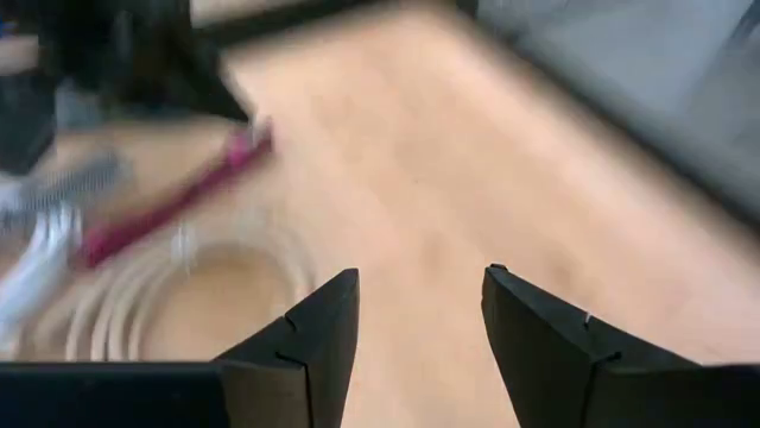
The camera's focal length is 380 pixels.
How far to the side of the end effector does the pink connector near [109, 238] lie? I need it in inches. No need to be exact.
8 left
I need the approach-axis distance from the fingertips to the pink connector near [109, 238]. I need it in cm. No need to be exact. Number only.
15
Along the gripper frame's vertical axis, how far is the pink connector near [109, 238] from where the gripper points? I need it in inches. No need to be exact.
2 down
